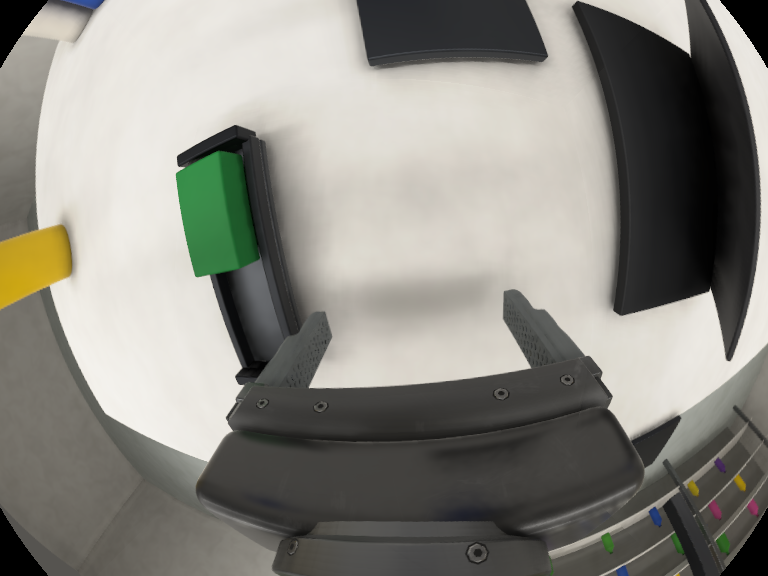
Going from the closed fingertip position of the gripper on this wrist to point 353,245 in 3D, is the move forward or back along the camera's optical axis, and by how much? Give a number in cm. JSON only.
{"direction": "forward", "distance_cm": 2.7}

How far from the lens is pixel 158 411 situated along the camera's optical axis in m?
0.311

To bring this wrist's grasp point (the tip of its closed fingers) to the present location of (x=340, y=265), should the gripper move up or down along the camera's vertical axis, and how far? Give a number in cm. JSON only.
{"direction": "up", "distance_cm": 3.4}

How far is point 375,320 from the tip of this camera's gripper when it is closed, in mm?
51

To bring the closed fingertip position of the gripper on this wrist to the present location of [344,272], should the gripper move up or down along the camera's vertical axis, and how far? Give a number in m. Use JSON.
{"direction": "up", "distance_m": 0.029}

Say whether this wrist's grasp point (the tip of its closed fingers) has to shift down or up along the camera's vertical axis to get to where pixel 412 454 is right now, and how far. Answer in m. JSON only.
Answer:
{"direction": "down", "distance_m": 0.020}

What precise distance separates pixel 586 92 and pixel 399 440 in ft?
0.849

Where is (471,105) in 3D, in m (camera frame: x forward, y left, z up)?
(0.148, -0.061, 0.126)

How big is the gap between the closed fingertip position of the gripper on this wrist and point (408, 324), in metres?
0.043

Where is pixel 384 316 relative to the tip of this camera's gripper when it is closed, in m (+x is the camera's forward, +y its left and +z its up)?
(0.042, 0.019, -0.005)

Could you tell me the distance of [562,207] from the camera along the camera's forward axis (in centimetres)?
16.2

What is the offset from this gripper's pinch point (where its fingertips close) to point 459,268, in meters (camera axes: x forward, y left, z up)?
(0.024, -0.035, 0.031)

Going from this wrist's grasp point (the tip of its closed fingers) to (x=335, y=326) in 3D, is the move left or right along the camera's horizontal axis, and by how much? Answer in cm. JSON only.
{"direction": "left", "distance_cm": 5.8}

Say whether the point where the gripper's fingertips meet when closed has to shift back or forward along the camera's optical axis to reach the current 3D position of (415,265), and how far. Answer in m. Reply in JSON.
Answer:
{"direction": "forward", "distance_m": 0.027}

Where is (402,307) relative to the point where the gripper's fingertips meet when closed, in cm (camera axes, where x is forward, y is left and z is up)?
(3.8, 0.5, 0.2)

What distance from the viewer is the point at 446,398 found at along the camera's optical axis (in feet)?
0.217

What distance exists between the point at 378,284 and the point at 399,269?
0.063 ft

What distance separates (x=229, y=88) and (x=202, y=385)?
1.057 feet

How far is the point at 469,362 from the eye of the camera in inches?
8.25

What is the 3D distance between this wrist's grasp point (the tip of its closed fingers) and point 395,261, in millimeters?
46
